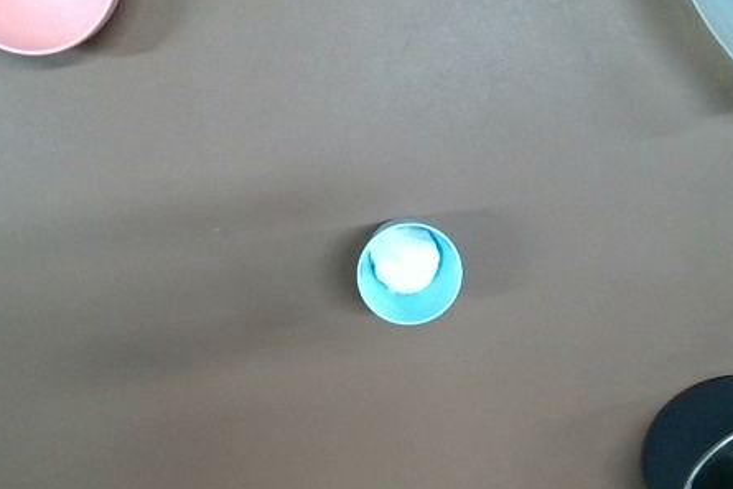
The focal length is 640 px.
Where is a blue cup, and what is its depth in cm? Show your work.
Pixel: (401, 308)
Opposite edges: (363, 250), (456, 297)
Apparent size = sqrt((456 - 363)^2 + (297 - 250)^2) = 104 px
Physical size: about 8.6 cm
Distance from the camera = focal length * physical size / apparent size = 640 * 8.6 / 104 = 52.9 cm
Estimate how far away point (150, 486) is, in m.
0.611
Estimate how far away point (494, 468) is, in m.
0.599
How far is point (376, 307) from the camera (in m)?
0.523
